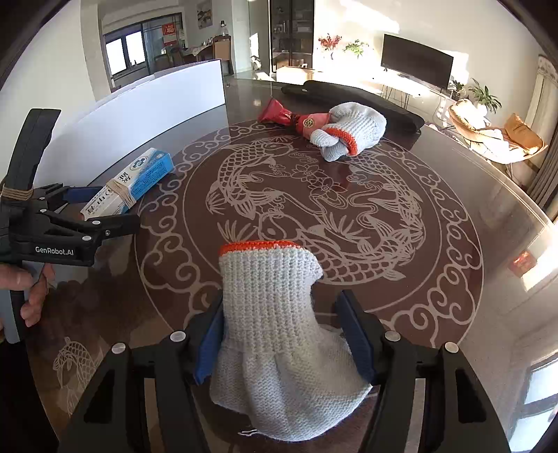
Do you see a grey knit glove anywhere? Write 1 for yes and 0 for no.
1
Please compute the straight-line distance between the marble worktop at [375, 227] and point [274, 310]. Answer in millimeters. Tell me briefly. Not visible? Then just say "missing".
missing
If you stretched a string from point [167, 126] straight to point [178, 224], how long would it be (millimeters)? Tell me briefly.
Around 248 mm, point to point.
